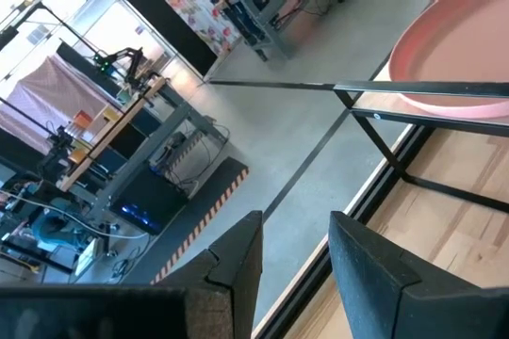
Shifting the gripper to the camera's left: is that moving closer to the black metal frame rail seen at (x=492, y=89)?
no
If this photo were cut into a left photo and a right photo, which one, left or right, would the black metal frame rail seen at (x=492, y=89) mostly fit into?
right
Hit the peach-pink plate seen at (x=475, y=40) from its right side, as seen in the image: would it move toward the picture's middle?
yes
